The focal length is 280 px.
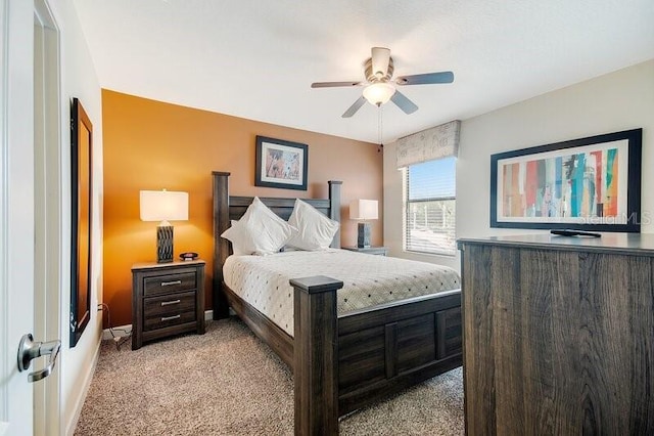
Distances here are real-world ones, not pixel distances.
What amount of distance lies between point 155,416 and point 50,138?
1673 mm

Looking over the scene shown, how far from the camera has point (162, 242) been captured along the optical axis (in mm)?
2965

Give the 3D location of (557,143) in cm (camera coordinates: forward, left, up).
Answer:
(292, -236, 76)

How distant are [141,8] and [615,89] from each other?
12.7ft

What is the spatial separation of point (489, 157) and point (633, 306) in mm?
3209

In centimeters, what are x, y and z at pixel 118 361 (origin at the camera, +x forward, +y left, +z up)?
(240, 176, -121)

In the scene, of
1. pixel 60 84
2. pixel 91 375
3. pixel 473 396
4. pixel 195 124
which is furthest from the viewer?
pixel 195 124

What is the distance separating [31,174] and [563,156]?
12.6 feet

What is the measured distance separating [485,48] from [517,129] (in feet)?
4.74

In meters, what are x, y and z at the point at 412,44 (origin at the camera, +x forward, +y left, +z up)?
(2.17, -0.65, 1.32)

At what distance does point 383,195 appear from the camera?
16.8 feet

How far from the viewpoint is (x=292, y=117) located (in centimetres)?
373

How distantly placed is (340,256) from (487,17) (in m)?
2.42

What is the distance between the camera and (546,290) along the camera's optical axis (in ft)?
2.89

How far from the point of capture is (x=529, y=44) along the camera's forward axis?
2.15 metres

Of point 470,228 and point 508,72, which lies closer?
point 508,72

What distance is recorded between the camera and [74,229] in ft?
5.30

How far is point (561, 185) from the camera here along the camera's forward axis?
2914 millimetres

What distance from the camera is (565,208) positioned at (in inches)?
113

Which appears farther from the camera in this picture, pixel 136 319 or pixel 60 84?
pixel 136 319

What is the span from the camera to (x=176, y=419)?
1.73 m

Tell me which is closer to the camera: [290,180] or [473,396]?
[473,396]

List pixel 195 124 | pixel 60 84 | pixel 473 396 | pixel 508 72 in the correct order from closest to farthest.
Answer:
pixel 473 396 → pixel 60 84 → pixel 508 72 → pixel 195 124
